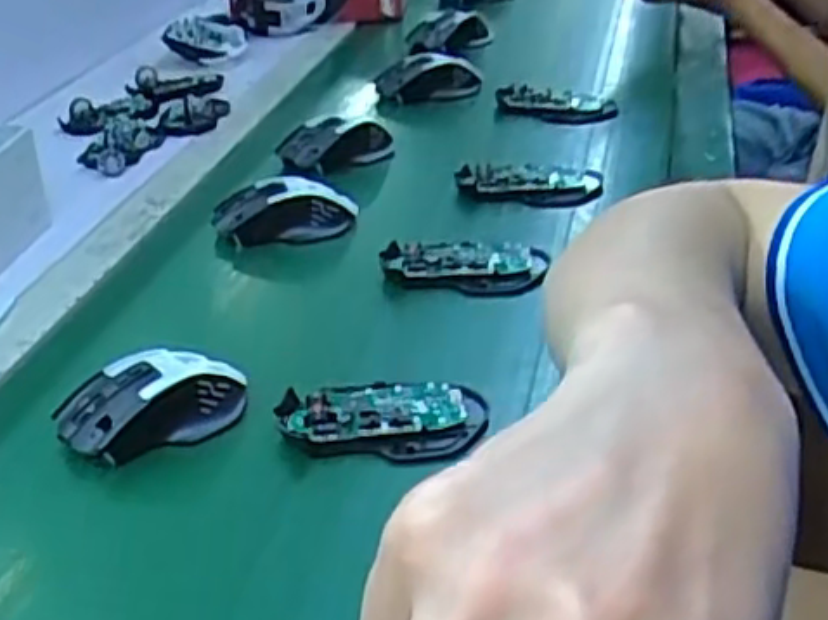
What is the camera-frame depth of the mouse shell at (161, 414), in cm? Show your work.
Edges: (55, 430), (246, 377)
Actual size across the view ≈ 11.6 cm
Size in the image = sqrt((246 - 55)^2 + (430 - 377)^2) = 198 px
Focal length ≈ 1050 px
Depth = focal length * actual size / size in the image = 1050 * 11.6 / 198 = 61.5 cm
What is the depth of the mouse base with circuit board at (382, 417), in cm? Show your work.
Edges: (276, 421), (489, 421)
Actual size across the view ≈ 11.9 cm
Size in the image = 489 - 276 = 213 px
Depth = focal length * actual size / size in the image = 1050 * 11.9 / 213 = 58.7 cm
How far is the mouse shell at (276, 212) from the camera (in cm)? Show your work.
Edges: (213, 219), (358, 208)
Actual size across the view ≈ 11.6 cm
Size in the image = sqrt((358 - 213)^2 + (219 - 208)^2) = 145 px
Depth = focal length * actual size / size in the image = 1050 * 11.6 / 145 = 84.0 cm
